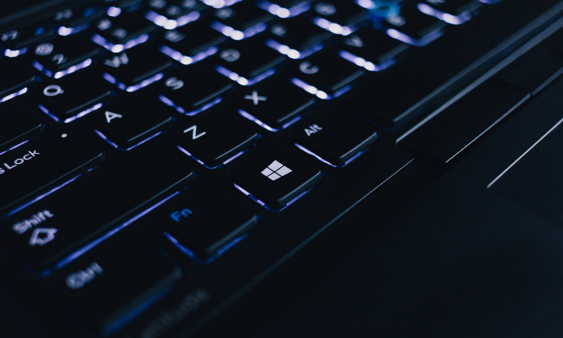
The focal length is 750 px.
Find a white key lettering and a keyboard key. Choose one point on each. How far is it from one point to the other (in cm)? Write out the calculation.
White key lettering: pixel (84, 276), depth ≈ 12.5 cm
Keyboard key: pixel (94, 207), depth ≈ 13.5 cm
Difference in the image plane ≈ 1.1 cm
Depth difference = 13.5 - 12.5 = 1.0 cm
Distance = √(difference in the image plane² + depth difference²) = √(1.1² + 1.0²) = 1.5 cm
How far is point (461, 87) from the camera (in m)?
0.17
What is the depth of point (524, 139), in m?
0.16
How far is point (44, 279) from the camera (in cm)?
12.5
